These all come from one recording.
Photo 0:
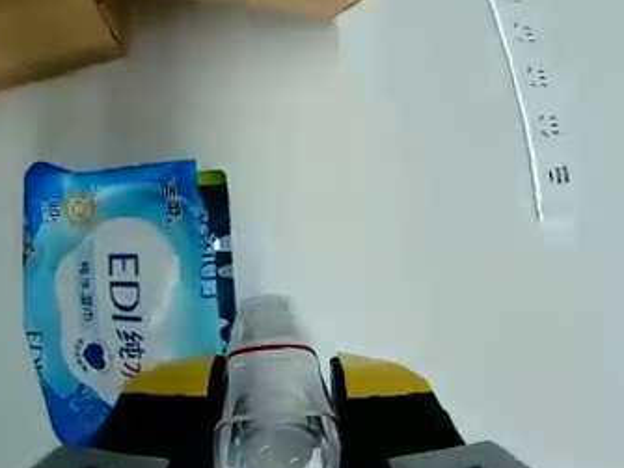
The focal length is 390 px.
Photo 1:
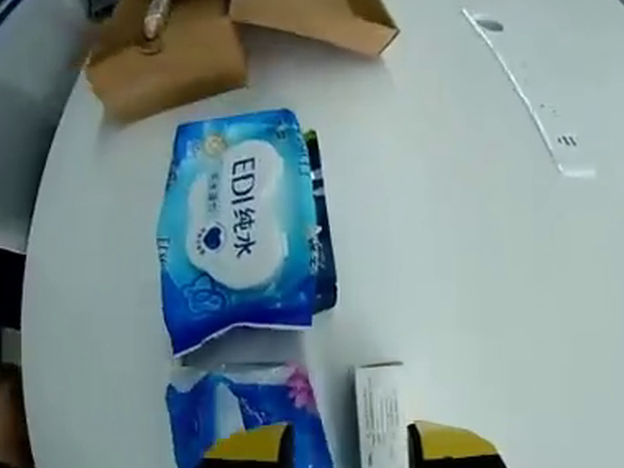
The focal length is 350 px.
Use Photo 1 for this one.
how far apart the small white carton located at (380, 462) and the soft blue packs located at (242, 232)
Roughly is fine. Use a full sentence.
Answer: The Euclidean distance from the small white carton located at (380, 462) to the soft blue packs located at (242, 232) measures 16 cm.
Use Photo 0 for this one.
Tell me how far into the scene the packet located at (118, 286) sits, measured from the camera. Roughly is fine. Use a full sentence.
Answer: The range from the camera to the packet located at (118, 286) is 18 cm.
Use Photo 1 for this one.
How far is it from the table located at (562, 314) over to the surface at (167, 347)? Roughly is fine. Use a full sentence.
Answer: A string stretched from the table located at (562, 314) to the surface at (167, 347) would measure 32 cm.
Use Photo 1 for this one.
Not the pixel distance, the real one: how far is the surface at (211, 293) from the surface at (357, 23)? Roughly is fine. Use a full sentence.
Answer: The real-world distance between the surface at (211, 293) and the surface at (357, 23) is approximately 26 cm.
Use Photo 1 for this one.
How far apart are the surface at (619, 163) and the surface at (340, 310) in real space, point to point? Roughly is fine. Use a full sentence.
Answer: A straight line from the surface at (619, 163) to the surface at (340, 310) would be 36 cm long.
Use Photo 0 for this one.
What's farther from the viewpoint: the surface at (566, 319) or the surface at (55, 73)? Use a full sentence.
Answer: As for the surface at (566, 319) and the surface at (55, 73), the farther away is the surface at (566, 319).
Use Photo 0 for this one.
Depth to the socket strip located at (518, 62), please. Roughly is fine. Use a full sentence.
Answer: The socket strip located at (518, 62) lies at roughly 27 cm from the camera.
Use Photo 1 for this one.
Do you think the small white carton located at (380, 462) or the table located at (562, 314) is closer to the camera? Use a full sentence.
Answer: When the small white carton located at (380, 462) and the table located at (562, 314) are compared by distance to the camera, the closer is the small white carton.
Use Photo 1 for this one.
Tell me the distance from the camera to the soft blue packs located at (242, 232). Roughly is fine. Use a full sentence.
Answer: The soft blue packs located at (242, 232) are at a depth of 23 cm.
